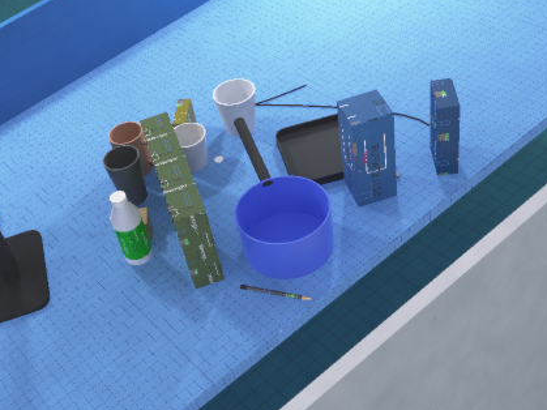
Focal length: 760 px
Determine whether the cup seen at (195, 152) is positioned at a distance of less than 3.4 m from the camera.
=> Yes
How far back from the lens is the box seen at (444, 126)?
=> 1.42 m
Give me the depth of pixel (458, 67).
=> 1.74 m
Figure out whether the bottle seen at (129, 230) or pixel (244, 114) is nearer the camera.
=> The bottle seen at (129, 230)
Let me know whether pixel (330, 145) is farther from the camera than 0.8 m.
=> Yes
